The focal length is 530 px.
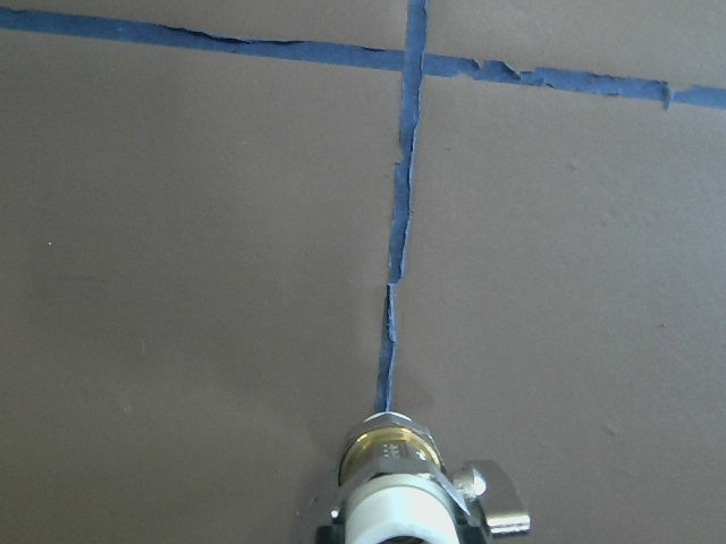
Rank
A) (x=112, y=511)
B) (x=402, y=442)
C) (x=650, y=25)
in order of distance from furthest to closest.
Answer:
(x=650, y=25) > (x=112, y=511) > (x=402, y=442)

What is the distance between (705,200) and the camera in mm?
256

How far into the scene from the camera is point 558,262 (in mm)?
251

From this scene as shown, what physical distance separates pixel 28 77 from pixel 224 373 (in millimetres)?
161

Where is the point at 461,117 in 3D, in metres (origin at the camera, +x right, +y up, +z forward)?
(0.046, 0.075, 0.250)

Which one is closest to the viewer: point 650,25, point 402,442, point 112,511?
point 402,442

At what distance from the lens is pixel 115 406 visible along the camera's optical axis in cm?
23.5

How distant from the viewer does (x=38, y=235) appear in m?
0.236

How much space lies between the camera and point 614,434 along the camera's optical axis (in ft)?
0.818

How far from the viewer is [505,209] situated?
9.83 inches

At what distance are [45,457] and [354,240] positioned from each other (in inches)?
6.59

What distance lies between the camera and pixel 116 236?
0.238 m

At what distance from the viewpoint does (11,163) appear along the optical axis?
236mm

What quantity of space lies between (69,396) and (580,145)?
0.262m

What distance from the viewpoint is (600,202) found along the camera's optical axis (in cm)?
25.3

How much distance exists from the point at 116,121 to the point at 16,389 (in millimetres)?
127

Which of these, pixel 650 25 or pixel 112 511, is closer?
pixel 112 511

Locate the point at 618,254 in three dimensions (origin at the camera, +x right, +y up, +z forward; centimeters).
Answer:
(12.2, 1.0, 25.3)

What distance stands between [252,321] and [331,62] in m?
0.126

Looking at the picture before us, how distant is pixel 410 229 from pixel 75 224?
0.497 ft

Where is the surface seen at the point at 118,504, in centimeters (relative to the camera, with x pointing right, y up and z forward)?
(-10.9, -10.2, 23.4)

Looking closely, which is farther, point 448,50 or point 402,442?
point 448,50

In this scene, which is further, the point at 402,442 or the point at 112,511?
the point at 112,511
